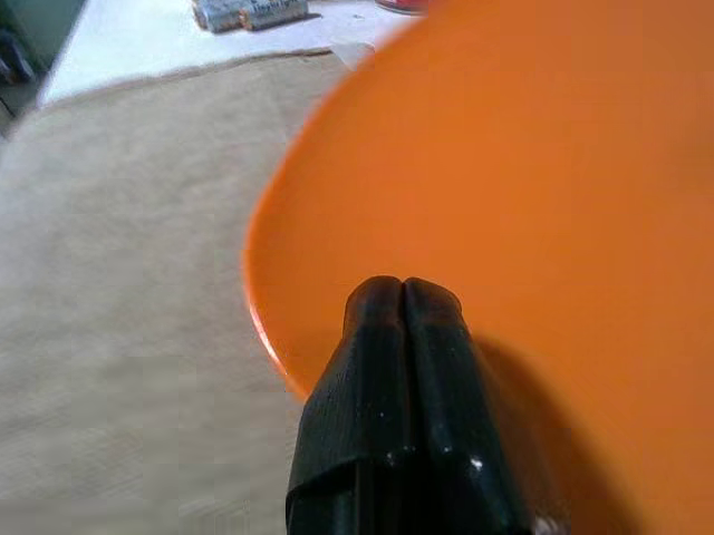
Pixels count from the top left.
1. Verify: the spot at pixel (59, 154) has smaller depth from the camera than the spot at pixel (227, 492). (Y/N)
N
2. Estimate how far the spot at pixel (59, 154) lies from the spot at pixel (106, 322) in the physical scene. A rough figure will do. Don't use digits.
Five inches
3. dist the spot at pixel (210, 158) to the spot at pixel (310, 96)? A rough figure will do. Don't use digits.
Two inches
